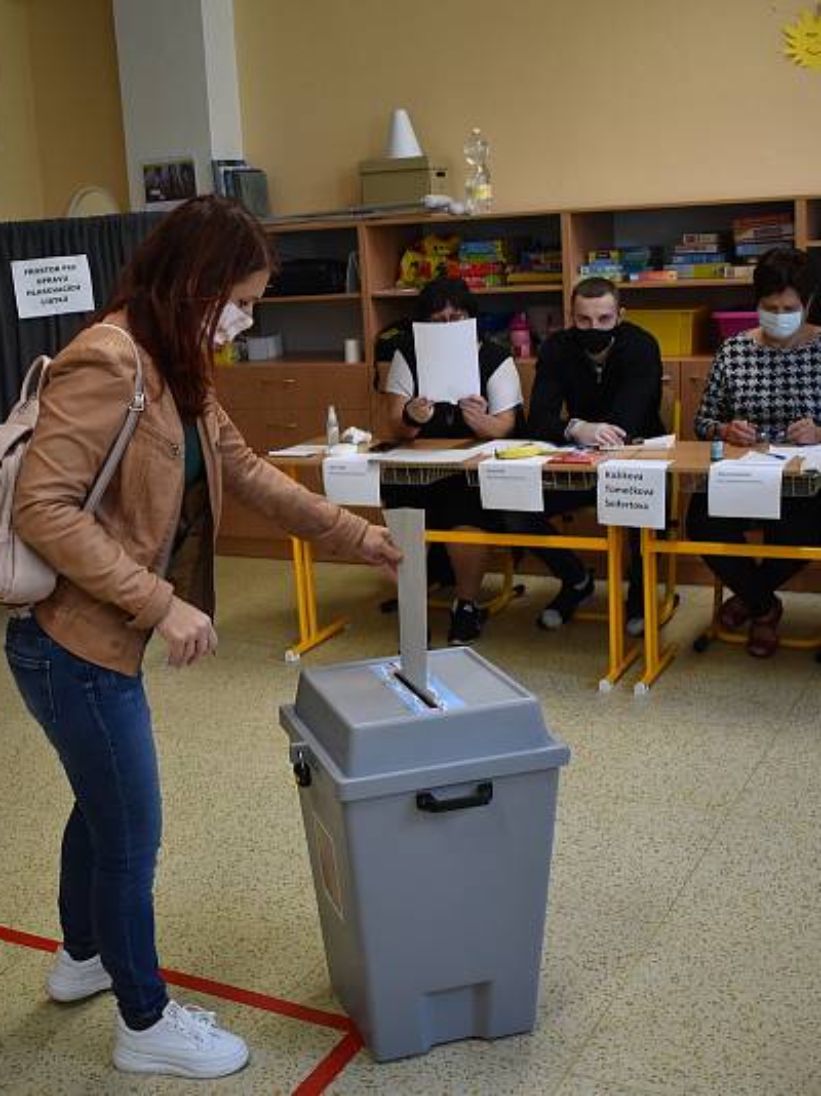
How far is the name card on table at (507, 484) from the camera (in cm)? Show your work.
Opposite edges: (478, 484), (543, 484)
Physical size ≈ 19.1 cm
Size in the image = 543 - 478 = 65 px
Focal length ≈ 1490 px
Depth = focal length × physical size / size in the image = 1490 × 19.1 / 65 = 437.8 cm
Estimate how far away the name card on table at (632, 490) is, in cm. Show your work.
Opposite edges: (596, 494), (666, 494)
Physical size ≈ 19.8 cm
Size in the image = 666 - 596 = 70 px
Depth = focal length × physical size / size in the image = 1490 × 19.8 / 70 = 421.5 cm
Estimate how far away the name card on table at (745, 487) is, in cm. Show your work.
Opposite edges: (707, 486), (783, 486)
Physical size ≈ 20.6 cm
Size in the image = 783 - 707 = 76 px
Depth = focal length × physical size / size in the image = 1490 × 20.6 / 76 = 403.9 cm
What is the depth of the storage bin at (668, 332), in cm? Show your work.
Opposite edges: (627, 318), (707, 318)
Physical size ≈ 29.4 cm
Size in the image = 707 - 627 = 80 px
Depth = focal length × physical size / size in the image = 1490 × 29.4 / 80 = 547.6 cm
